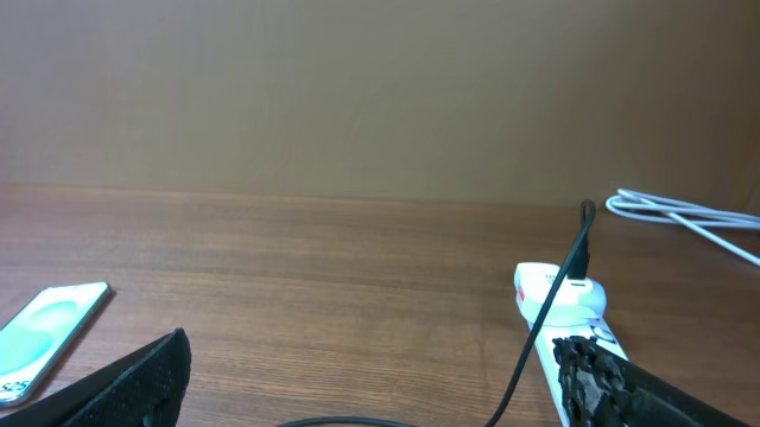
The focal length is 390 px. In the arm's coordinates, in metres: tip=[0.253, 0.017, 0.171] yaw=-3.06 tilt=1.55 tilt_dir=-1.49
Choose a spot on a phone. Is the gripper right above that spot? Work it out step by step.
Phone: at (38, 333)
Going straight down, the gripper lands: below the picture
Error right in the picture ≈ -0.305 m
Error up in the picture ≈ 0.192 m
Picture right, in the arm's axes = (cos(yaw), sin(yaw)) = (cos(-3.06), sin(-3.06)) = (-0.997, -0.082)
Picture up, in the arm's axes = (-sin(yaw), cos(yaw)) = (0.082, -0.997)
Move = error right * picture right + error up * picture up = -0.305 * (-0.997, -0.082) + 0.192 * (0.082, -0.997) = (0.320, -0.166) m
Goal = tip + move = (0.253, 0.017) + (0.320, -0.166) = (0.573, -0.149) m
Length of the move = sqrt(0.320^2 + (-0.166)^2) = 0.360 m
Lined up (within 0.02 m)? 0.360 >= 0.02, so no
